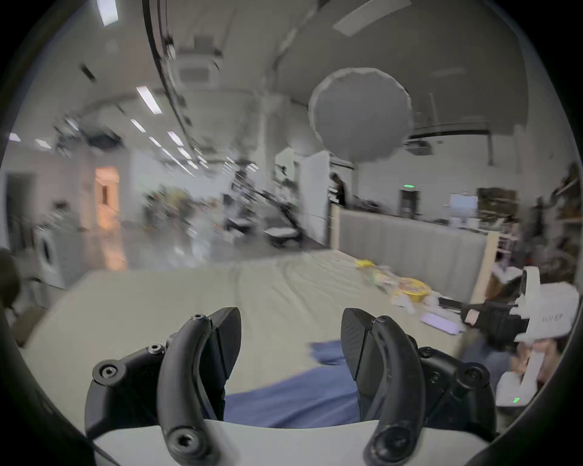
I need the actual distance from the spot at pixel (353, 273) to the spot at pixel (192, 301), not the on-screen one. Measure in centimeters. 88.3 cm
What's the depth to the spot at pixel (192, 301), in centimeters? 62.9 cm
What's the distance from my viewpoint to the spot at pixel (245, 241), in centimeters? 354.3 cm
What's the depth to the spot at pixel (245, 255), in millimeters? 2720 mm
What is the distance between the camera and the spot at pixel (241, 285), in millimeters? 828 mm
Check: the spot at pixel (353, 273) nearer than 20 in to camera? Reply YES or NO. NO
